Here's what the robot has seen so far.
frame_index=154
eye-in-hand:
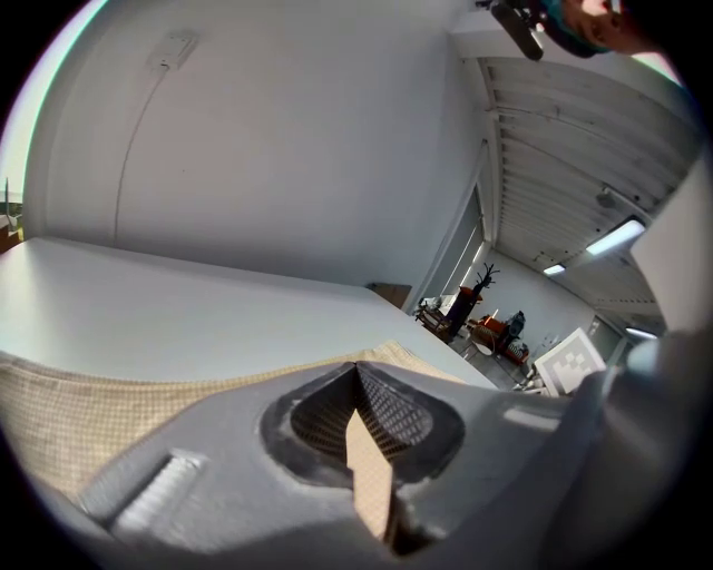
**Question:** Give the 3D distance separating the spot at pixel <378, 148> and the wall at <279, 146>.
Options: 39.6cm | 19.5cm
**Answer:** 39.6cm

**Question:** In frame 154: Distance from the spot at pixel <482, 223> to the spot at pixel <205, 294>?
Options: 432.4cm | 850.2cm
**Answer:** 432.4cm

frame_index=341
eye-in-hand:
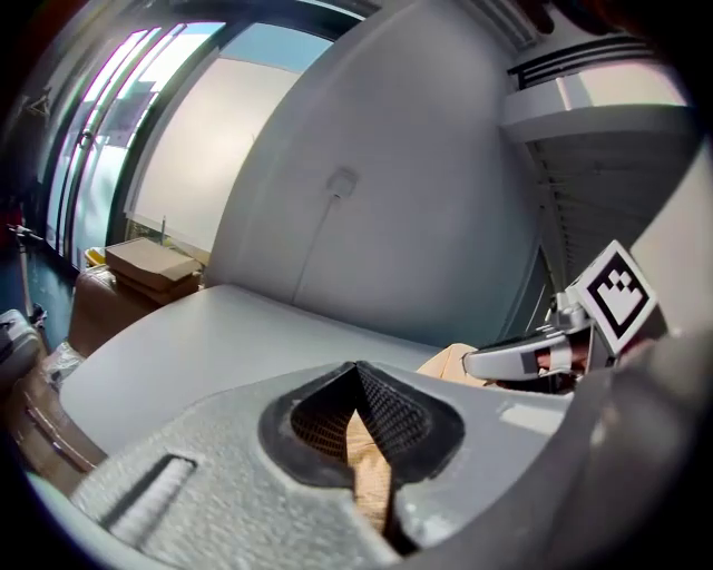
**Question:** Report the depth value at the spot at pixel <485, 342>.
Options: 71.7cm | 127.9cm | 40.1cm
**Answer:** 127.9cm

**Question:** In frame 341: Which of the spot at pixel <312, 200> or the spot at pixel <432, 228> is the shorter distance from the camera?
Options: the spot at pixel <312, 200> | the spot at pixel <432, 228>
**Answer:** the spot at pixel <312, 200>

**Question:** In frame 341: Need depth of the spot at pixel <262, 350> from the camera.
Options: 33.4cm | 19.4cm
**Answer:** 33.4cm

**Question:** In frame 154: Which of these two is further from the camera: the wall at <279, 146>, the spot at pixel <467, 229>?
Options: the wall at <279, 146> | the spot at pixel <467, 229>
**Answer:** the spot at pixel <467, 229>

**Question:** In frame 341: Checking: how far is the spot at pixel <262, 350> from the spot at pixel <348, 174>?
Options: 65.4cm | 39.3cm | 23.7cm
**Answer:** 65.4cm

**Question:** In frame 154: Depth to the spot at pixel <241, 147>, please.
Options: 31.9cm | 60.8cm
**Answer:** 31.9cm

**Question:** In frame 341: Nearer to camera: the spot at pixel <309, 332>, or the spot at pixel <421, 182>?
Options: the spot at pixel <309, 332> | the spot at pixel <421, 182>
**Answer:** the spot at pixel <309, 332>

